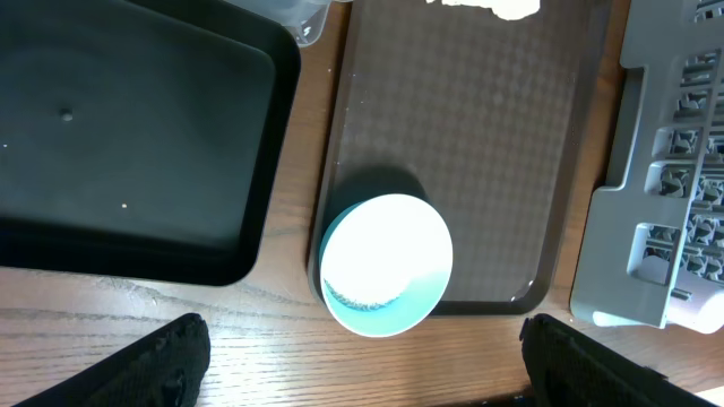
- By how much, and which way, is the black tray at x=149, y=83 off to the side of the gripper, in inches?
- Left 6 in.
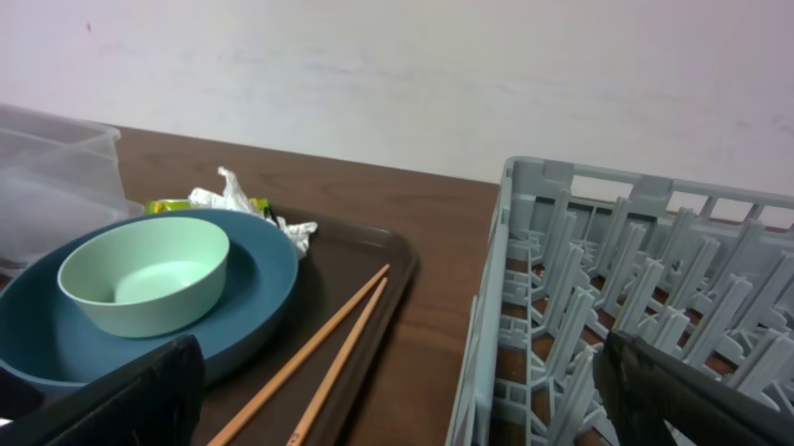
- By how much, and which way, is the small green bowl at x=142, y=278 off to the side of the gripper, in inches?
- Left 9 in.
